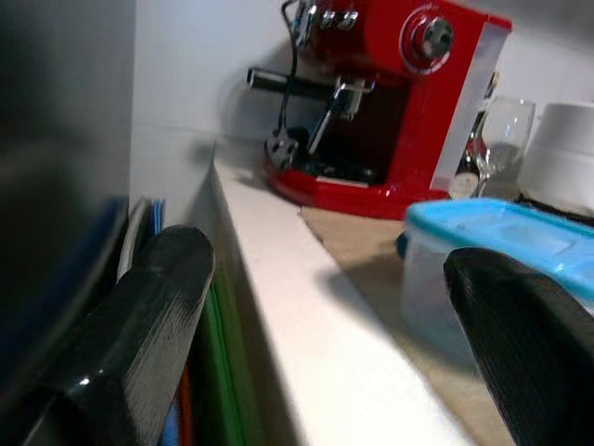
1. how far pixel (x=312, y=379) from pixel (x=248, y=296)
In centimetres, please.
10 centimeters.
2. how far pixel (x=541, y=133) from pixel (x=179, y=171)
In centimetres, please.
64 centimeters.
3. how far pixel (x=327, y=419) from pixel (x=135, y=204)
In centimetres, please.
56 centimeters.
4. Taking 40 centimeters as the threshold, is pixel (x=179, y=171) beyond it from the camera?
Yes.
5. please estimate depth for pixel (x=312, y=379)
In centimetres, please.
19 centimeters.
6. Tell me how far into the scene pixel (x=135, y=204) sits, measured from the camera. In centimetres, please.
63 centimeters.
7. please estimate depth for pixel (x=248, y=296)
In centimetres, please.
28 centimeters.
8. Of pixel (x=520, y=387) and pixel (x=541, y=133), which sits deeper in the scene?
Pixel (x=541, y=133).
